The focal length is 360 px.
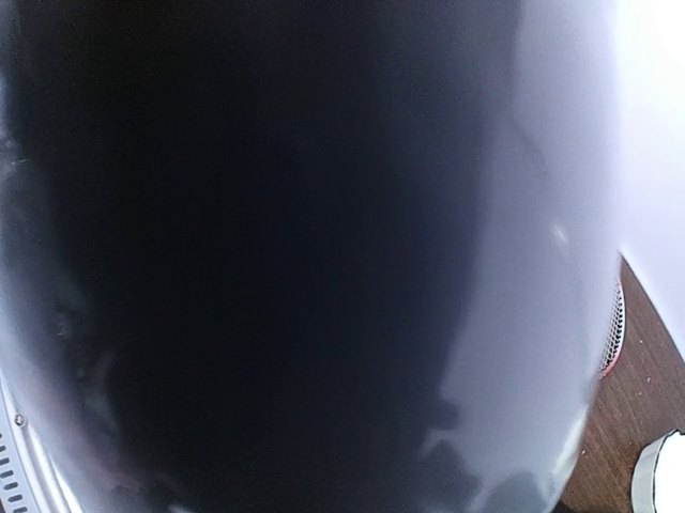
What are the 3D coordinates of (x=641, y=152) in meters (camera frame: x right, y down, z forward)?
(0.461, -0.160, 0.423)

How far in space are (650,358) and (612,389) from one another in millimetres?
125

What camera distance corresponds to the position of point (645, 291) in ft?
1.553

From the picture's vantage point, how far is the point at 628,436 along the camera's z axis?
0.320m

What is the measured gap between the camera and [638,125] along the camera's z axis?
411mm

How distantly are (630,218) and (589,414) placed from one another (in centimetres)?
34.5

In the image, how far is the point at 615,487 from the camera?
28.3 centimetres

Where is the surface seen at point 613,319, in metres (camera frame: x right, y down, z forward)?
(0.367, 0.089, 0.402)

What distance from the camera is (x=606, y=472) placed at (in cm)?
29.1

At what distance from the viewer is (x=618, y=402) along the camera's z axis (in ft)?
1.121

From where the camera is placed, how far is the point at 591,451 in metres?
0.303

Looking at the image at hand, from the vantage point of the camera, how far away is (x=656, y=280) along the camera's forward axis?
0.459 m

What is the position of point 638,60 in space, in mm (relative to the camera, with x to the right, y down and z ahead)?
(439, -293, 368)

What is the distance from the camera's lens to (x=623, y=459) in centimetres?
30.4

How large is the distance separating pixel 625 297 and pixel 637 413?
177 millimetres
